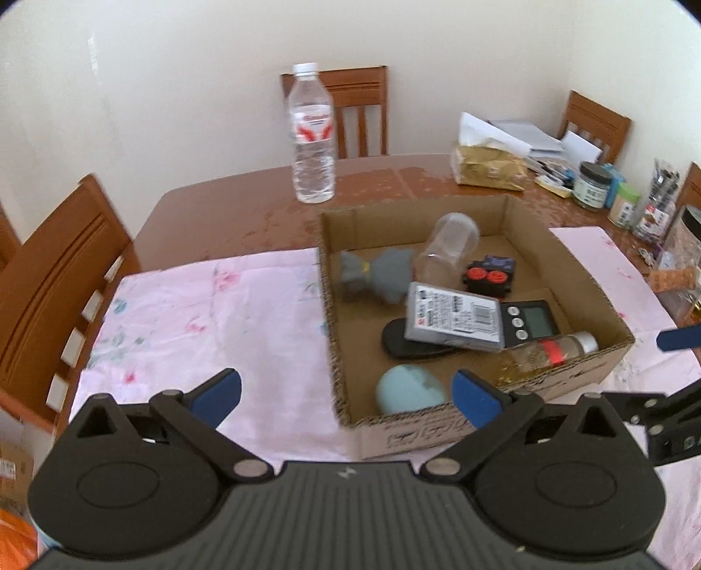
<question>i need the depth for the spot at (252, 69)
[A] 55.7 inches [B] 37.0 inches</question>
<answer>B</answer>
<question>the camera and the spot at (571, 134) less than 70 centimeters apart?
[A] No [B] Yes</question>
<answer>A</answer>
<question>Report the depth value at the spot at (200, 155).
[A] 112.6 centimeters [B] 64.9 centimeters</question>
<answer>A</answer>
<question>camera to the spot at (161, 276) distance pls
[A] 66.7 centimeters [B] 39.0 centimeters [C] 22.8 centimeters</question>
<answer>B</answer>
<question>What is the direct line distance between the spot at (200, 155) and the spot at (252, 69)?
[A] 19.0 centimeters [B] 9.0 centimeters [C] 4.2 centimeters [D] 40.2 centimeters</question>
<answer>D</answer>
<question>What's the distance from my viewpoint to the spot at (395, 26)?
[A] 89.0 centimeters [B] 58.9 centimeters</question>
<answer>A</answer>
